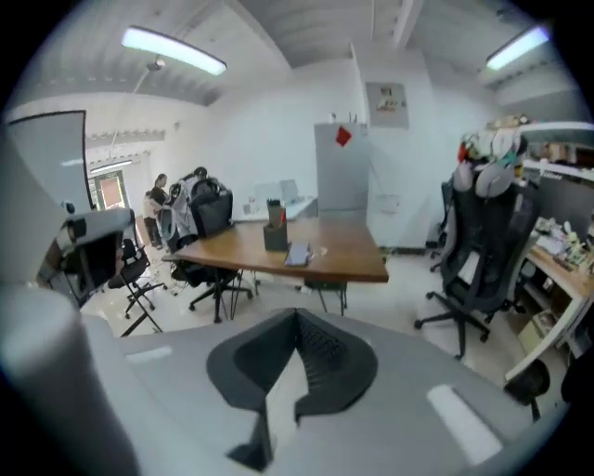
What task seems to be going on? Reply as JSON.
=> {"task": "unclear", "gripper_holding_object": "not clear", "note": "The camera faces a room, with no obvious manipulation under way"}
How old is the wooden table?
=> I can't tell the table's age from a photo.
Could you estimate how far the surface at 212,321 is from the camera? Use centimetres. Answer in a sentence.
=> The estimated depth of the surface at 212,321 from the camera is 101.6 centimeters.
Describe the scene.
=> This is a fisheye view of a white-walled office or workshop with a wooden table, several black office chairs and a tall fridge-like cabinet. Cluttered shelves and a desk line the right side, and people are standing in the back left. Part of a grey device with a black piece is close to the camera at the bottom.
Please report the distance between the lens and the table at 278,256. Use centimetres. Answer in a sentence.
=> From the lens, the table at 278,256 is about 53.0 centimeters away.
